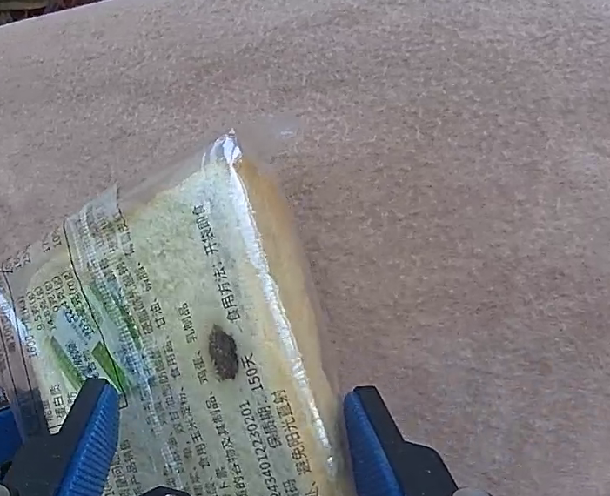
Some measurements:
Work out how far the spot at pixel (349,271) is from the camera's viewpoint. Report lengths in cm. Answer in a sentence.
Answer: Seen from the camera, the spot at pixel (349,271) lies at a depth of 13.4 cm.
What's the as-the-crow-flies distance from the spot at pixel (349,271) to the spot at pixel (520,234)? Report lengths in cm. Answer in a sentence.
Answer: Going straight from the spot at pixel (349,271) to the spot at pixel (520,234) covers 4.3 cm.
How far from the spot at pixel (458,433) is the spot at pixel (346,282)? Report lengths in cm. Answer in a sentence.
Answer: The straight-line distance between the spot at pixel (346,282) and the spot at pixel (458,433) is 4.6 cm.
